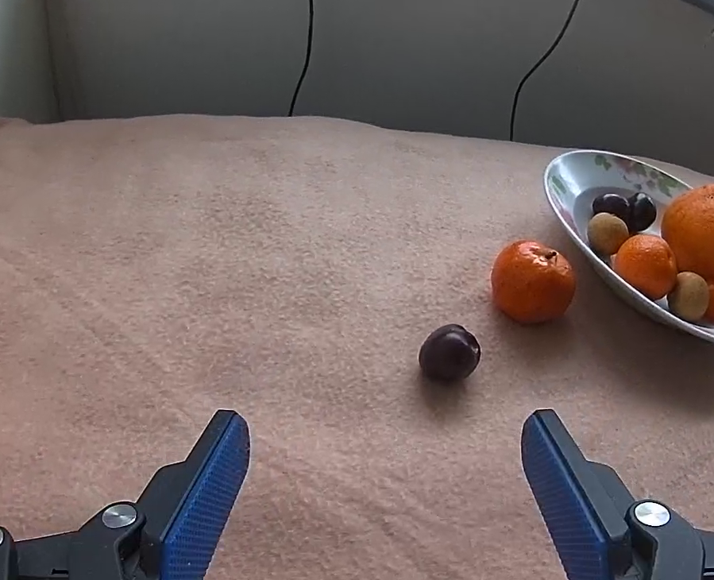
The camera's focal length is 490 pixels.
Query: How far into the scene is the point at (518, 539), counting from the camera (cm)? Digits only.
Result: 15
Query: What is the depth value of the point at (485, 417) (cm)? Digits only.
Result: 19
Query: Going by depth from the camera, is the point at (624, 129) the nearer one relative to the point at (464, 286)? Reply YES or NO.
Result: NO
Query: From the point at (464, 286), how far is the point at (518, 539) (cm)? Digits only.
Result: 13
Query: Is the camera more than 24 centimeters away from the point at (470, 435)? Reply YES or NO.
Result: NO
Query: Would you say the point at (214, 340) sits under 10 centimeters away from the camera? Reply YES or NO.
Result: NO
